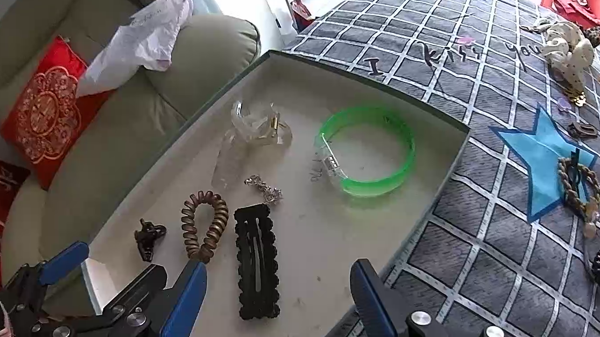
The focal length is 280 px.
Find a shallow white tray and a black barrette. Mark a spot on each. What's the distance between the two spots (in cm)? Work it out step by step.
Shallow white tray: pixel (329, 248), depth: about 18.0 cm
Black barrette: pixel (258, 261), depth: about 18.4 cm
Offset in the image plane: about 4.9 cm
Depth offset = 18.4 - 18.0 = 0.4 cm
Distance = sqrt(offset in the image plane^2 + depth offset^2) = sqrt(4.9^2 + 0.4^2) = 4.9 cm
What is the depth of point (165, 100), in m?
0.49
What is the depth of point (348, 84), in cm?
21.2
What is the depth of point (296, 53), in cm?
29.7
